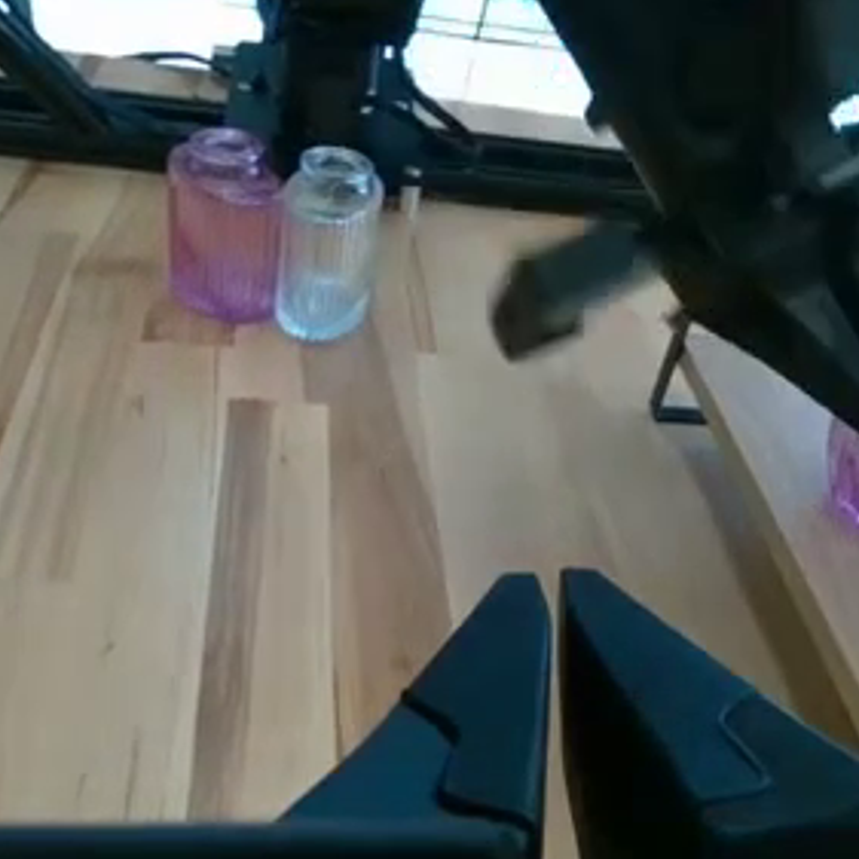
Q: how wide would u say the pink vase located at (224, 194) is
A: 53 mm
